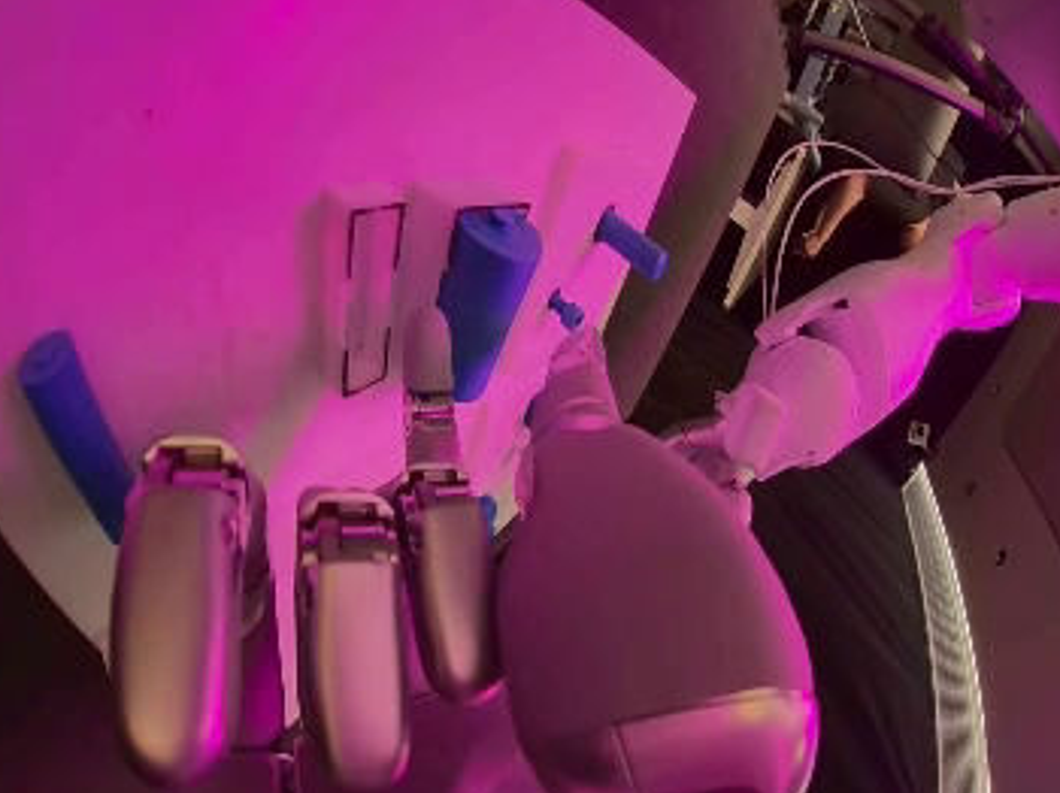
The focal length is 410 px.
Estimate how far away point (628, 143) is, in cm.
20.8
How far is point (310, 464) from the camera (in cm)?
15.5
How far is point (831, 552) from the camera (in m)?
1.43
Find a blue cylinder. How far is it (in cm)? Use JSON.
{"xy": [495, 252], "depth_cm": 12.4}
